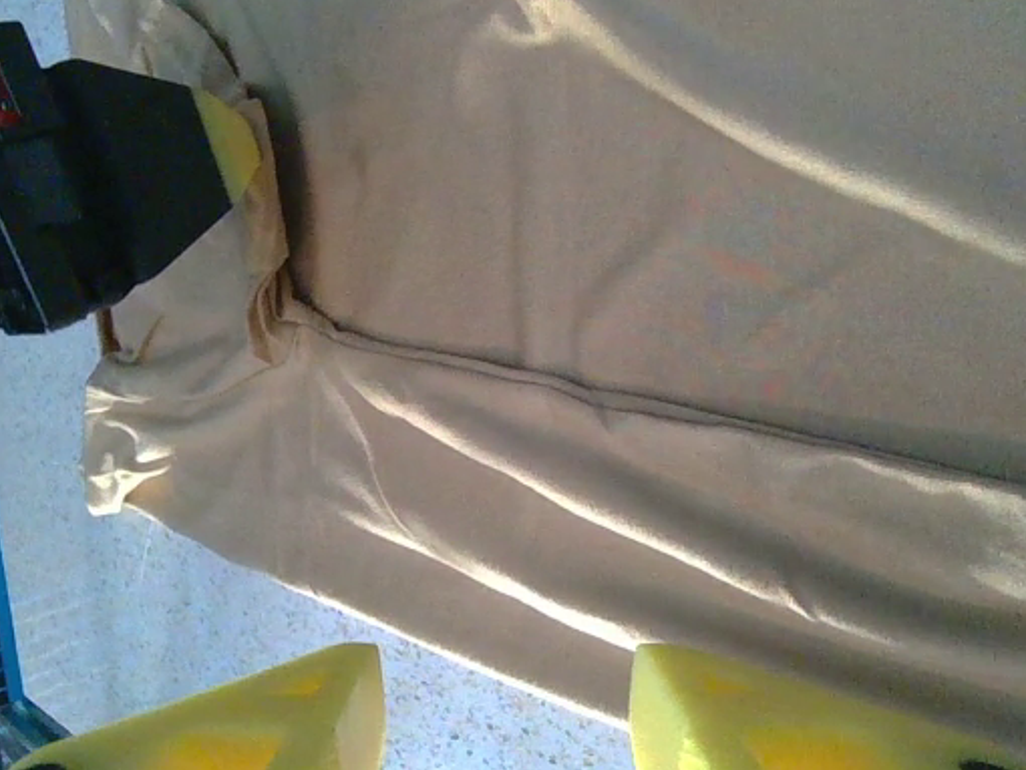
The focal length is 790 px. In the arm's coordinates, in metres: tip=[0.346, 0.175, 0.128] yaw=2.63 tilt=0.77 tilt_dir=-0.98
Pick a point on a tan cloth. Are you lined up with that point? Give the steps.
Tan cloth: at (685, 200)
Going straight down, the gripper lands at: (839, 483)
Offset right in the picture ≈ -0.039 m
Offset up in the picture ≈ 0.066 m
Picture right, in the arm's axes = (cos(yaw), sin(yaw)) = (cos(2.63), sin(2.63)) = (-0.872, 0.490)
Picture up, in the arm's axes = (-sin(yaw), cos(yaw)) = (-0.490, -0.872)
Move = offset right · picture right + offset up · picture up = -0.039 · (-0.872, 0.490) + 0.066 · (-0.490, -0.872) = (0.002, -0.077) m
New position = tip + move = (0.346, 0.175) + (0.002, -0.077) = (0.348, 0.098) m
Distance to move = √(0.002² + (-0.077)²) = 0.077 m
Lined up (within 0.02 m)? 0.077 ≥ 0.02, so no
